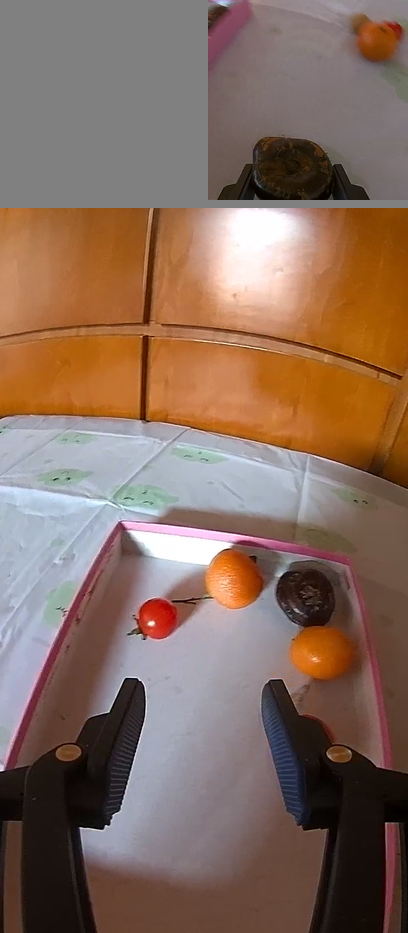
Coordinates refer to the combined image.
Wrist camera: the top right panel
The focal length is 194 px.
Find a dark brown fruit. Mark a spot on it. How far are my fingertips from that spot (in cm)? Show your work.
Where the fingertips would meet: pixel (294, 170), depth: about 12.9 cm
Dark brown fruit: pixel (292, 174), depth: about 9.7 cm
Ahead = object depth - fingertip depth = 9.7 - 12.9 = -3.2 cm
Right of the fingertips: about -0.1 cm
Down from the fingertips: about -0.7 cm
Total distance = sqrt(ahead^2 + right^2 + down^2) = sqrt((-3.2)^2 + (-0.1)^2 + (-0.7)^2) = 3.3 cm
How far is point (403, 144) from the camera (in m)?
0.136
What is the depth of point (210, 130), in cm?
15.6
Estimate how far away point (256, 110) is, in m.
0.160
